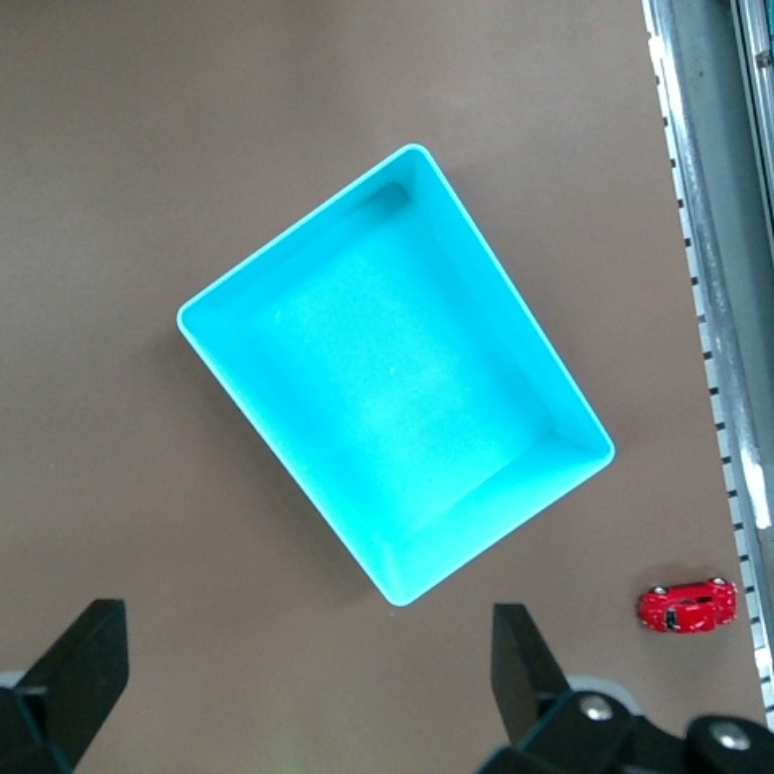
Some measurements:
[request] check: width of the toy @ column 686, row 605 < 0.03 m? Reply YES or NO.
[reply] NO
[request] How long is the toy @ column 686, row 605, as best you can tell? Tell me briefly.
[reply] Roughly 0.105 m at its longest.
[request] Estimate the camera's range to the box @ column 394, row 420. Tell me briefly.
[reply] Somewhere near 0.625 m.
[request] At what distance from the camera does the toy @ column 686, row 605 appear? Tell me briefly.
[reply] 0.659 m or so.
